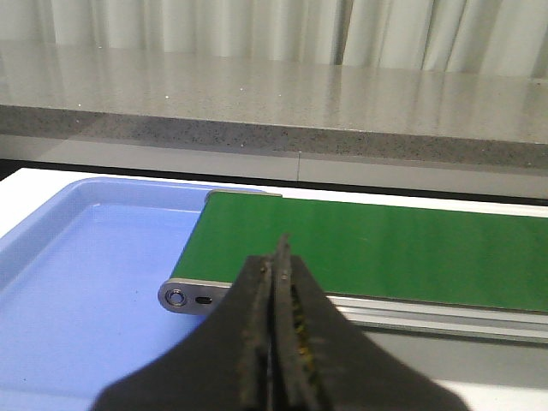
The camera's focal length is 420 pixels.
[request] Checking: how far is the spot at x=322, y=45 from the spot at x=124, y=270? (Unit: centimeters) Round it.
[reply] 89
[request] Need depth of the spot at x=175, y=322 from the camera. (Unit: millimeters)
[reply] 357
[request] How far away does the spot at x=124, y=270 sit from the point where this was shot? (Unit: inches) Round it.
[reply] 17
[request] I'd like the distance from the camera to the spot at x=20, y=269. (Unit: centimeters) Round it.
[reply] 40
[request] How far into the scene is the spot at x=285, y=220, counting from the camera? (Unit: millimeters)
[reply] 399
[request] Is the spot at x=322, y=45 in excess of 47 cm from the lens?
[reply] Yes
